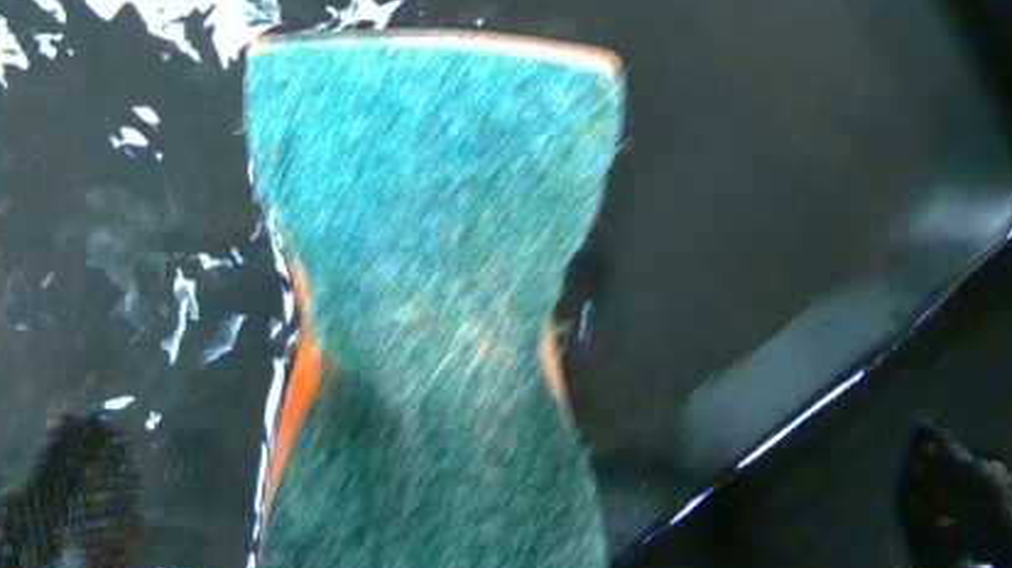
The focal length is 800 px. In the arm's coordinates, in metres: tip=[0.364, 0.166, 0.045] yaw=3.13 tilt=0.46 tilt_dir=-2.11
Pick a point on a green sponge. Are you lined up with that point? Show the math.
Green sponge: at (432, 135)
Spot straight below the gripper: (472, 402)
Error right in the image: about -0.006 m
Error up in the image: about 0.040 m
Image right, in the arm's axes = (cos(yaw), sin(yaw)) = (cos(3.13), sin(3.13)) = (-1.000, 0.012)
Image up, in the arm's axes = (-sin(yaw), cos(yaw)) = (-0.012, -1.000)
Move = error right * image right + error up * image up = -0.006 * (-1.000, 0.012) + 0.040 * (-0.012, -1.000) = (0.006, -0.040) m
Goal = tip + move = (0.364, 0.166) + (0.006, -0.040) = (0.370, 0.126) m
Length of the move = sqrt(0.006^2 + (-0.040)^2) = 0.040 m
Lined up (within 0.02 m)? 0.040 >= 0.02, so no
